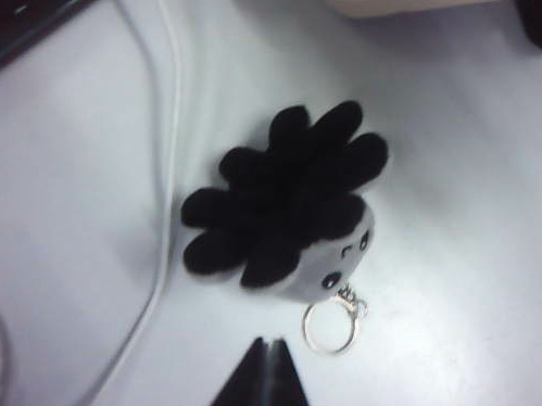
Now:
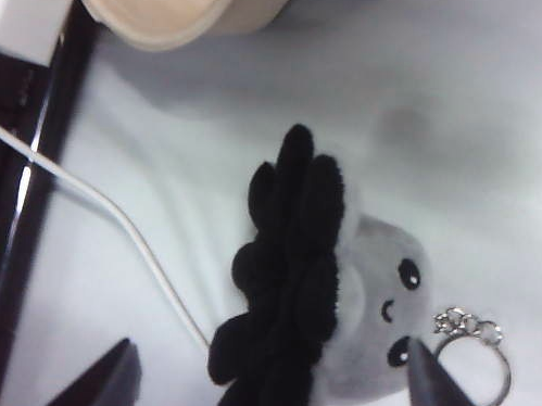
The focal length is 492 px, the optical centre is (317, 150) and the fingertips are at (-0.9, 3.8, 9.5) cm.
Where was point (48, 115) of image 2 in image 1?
out of view
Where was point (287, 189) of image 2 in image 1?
[317, 137]
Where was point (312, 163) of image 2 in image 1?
[363, 134]
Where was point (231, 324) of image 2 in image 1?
[216, 192]
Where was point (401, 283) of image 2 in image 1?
[359, 241]
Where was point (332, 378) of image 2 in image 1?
[303, 267]
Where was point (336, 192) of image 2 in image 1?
[380, 161]
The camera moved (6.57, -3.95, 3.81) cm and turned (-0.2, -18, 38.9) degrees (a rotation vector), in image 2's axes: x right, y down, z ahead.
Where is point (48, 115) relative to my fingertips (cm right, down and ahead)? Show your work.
Same point in image 1: out of view, so can't triangulate
Estimated depth ≈ 20.6 cm
Right of the camera = (x - centre x) * depth / focal length = (48 - 317) * 20.6 / 492 = -11.3 cm
Down from the camera = (y - centre y) * depth / focal length = (115 - 150) * 20.6 / 492 = -1.5 cm
Offset = (right, down, depth) - fingertips = (-11.3, -1.5, 20.6) - (-0.9, 3.8, 9.5) = (-10.4, -5.3, 11.1) cm
Would closing now pinch that exact spot? no
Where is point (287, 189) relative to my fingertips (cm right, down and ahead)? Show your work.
Same point in image 1: (317, 137)
Lens distortion: small
Without the rotation = (317, 137) rotated by (0.2, 18, -38.9) degrees = (455, 85)
Shift in x = 455 - 287 = 168 px
Pixels from centre = 455 - 317 = 138 px
Depth = (focal length * move right - pixels from centre * move ahead) / shift = (492 * 6.57 - 138 * 3.81) / 168 = (3232.44 - 525.78) / 168 = 2706.66 / 168 = 16.1 cm
Right of the camera = (x - centre x) * depth / focal length = (287 - 317) * 16.1 / 492 = -1.0 cm
Down from the camera = (y - centre y) * depth / focal length = (189 - 150) * 16.1 / 492 = 1.3 cm
Offset = (right, down, depth) - fingertips = (-1.0, 1.3, 16.1) - (-0.9, 3.8, 9.5) = (-0.1, -2.5, 6.6) cm
Would closing now pinch that exact spot? no
